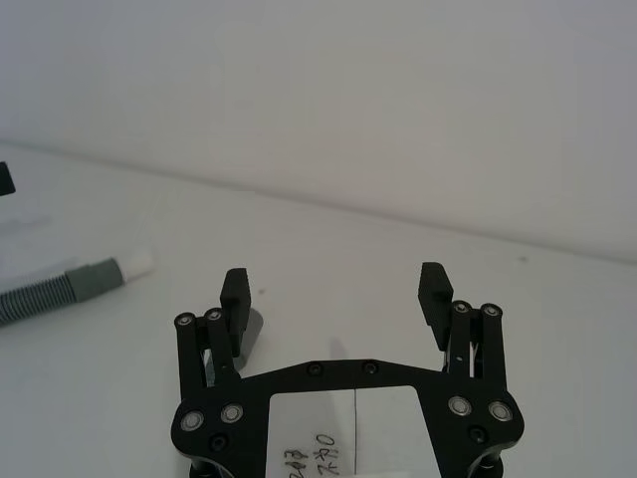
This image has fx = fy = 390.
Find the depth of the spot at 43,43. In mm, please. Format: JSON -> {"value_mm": 420}
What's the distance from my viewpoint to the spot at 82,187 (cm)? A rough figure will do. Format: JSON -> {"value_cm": 46}
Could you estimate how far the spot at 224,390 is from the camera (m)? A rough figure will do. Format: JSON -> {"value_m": 0.11}
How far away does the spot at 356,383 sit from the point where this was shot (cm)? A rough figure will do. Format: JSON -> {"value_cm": 11}
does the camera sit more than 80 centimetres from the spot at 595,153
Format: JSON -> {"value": false}
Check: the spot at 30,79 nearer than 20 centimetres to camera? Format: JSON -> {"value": false}
